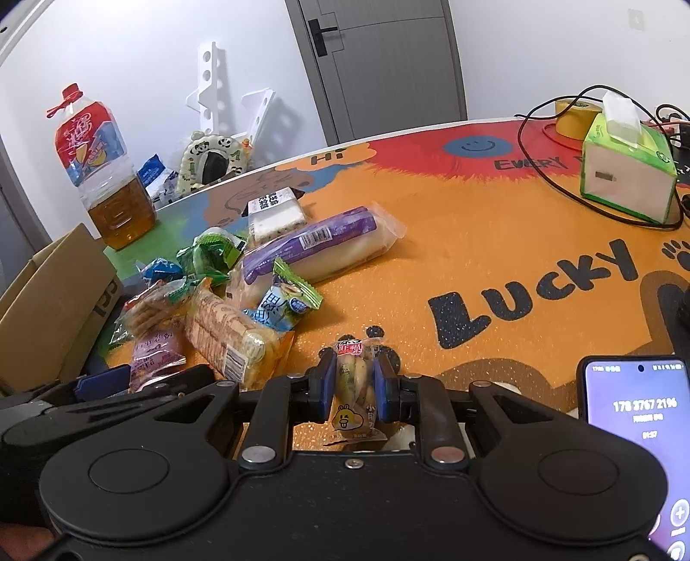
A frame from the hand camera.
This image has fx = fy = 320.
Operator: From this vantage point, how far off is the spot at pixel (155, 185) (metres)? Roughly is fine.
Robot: The camera is 1.67 m from the spot at pixel (155, 185).
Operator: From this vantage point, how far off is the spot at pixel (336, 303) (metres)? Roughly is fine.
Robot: The camera is 0.22 m from the spot at pixel (336, 303).
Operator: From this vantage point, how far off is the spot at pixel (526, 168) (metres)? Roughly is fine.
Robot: The camera is 0.31 m from the spot at pixel (526, 168).
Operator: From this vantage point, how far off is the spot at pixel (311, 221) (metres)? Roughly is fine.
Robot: The camera is 0.30 m from the spot at pixel (311, 221).
